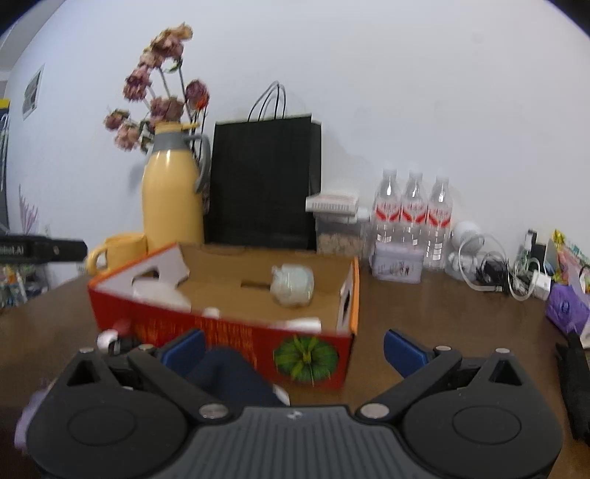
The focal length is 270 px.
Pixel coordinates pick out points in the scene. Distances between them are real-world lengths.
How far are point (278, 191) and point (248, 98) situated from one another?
31.1 cm

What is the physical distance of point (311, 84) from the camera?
22.83 inches

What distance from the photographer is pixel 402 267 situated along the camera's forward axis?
525 millimetres

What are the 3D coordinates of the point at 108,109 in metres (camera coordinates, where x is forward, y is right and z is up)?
(0.770, -0.746, 0.627)

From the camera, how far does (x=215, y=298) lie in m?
0.43

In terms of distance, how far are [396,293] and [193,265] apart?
37.7cm

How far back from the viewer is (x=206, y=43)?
0.60 meters

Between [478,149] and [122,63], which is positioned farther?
[122,63]

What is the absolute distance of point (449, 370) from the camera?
73mm

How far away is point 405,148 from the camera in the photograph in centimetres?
57.1

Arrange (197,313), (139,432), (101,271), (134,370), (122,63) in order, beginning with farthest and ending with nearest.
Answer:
(122,63)
(101,271)
(197,313)
(134,370)
(139,432)

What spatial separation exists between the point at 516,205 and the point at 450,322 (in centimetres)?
42.7

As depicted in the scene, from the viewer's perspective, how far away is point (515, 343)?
0.30 m

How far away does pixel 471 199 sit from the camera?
556 mm

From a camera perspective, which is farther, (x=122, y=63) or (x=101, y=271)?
(x=122, y=63)

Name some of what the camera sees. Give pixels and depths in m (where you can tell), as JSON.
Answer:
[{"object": "ball", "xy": [292, 284], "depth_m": 0.385}, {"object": "small white cap", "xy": [212, 313]}, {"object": "purple pack", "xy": [566, 307]}, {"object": "box", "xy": [221, 334], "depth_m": 0.243}, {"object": "tin", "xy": [396, 265], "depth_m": 0.527}, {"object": "seed jar", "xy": [339, 239], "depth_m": 0.553}]

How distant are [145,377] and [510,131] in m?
0.79

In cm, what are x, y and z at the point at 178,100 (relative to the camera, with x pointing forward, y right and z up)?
(50.0, -26.6, 37.6)
